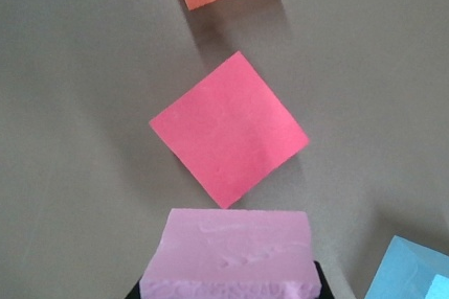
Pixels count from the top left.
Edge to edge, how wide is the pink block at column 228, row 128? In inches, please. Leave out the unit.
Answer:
2
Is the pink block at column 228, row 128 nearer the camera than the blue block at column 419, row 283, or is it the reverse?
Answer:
pink block
